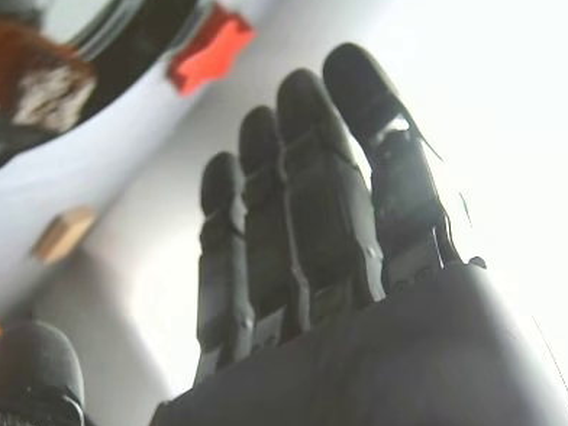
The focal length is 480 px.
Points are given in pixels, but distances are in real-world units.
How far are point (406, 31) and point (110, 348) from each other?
0.41 meters

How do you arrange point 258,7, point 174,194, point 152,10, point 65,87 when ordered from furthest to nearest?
point 174,194 → point 258,7 → point 152,10 → point 65,87

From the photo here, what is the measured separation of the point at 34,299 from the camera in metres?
0.50

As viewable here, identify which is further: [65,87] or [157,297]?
[157,297]

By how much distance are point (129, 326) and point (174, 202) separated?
152 mm

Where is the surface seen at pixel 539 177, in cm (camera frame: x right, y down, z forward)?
(18.1, -2.4, 35.8)

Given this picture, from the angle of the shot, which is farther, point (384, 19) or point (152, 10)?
point (384, 19)

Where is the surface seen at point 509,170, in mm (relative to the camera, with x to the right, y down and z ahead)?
(161, -29, 361)

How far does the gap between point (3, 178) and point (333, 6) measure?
23.9cm

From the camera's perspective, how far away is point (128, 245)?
45.5cm

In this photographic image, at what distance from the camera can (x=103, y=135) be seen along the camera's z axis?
314 mm

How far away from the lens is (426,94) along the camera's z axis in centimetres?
35.7

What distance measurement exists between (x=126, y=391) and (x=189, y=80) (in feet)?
1.22

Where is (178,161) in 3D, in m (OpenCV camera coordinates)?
(-0.092, -0.045, 0.418)

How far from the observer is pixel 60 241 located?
0.38 meters

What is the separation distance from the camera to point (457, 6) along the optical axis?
1.089 feet

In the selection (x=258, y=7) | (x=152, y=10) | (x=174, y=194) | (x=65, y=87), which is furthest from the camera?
(x=174, y=194)

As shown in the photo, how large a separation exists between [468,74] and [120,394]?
1.521 ft

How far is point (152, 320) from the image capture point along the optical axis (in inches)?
18.53

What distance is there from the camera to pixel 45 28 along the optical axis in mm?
196

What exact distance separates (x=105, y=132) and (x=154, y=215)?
0.14 metres

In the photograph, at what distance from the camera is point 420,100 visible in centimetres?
35.9

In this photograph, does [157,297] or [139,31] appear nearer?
[139,31]
